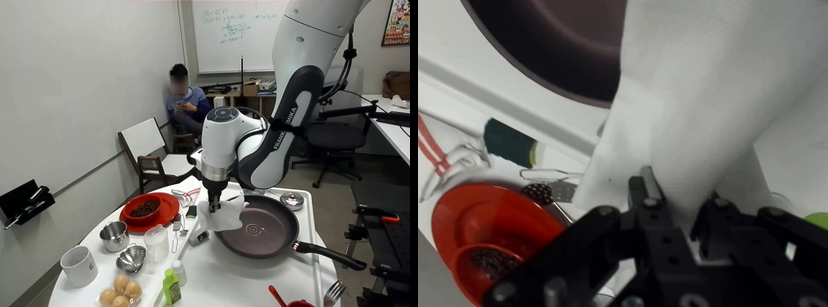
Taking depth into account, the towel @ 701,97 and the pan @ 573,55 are 214mm apart.
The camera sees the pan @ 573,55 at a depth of 312mm.
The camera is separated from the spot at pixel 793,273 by 84mm.
